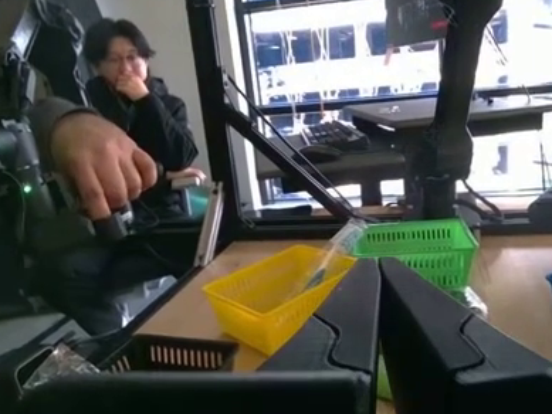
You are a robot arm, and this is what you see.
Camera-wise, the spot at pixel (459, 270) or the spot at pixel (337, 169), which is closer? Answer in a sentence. Comparing how far the spot at pixel (459, 270) and the spot at pixel (337, 169) are from the camera, the nearer is the spot at pixel (459, 270).
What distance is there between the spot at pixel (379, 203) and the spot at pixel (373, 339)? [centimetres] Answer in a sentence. The distance separating the spot at pixel (379, 203) and the spot at pixel (373, 339) is roughly 106.9cm.
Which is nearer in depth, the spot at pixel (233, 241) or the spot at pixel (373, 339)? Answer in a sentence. The spot at pixel (233, 241) and the spot at pixel (373, 339) differ in depth, and the closer of them is the spot at pixel (373, 339).
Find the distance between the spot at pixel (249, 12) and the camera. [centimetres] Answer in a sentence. The photo places the spot at pixel (249, 12) at a depth of 355.0cm.
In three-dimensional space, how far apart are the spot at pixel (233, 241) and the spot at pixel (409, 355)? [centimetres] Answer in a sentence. Measured in 3D, the distance from the spot at pixel (233, 241) to the spot at pixel (409, 355) is 76.0cm.
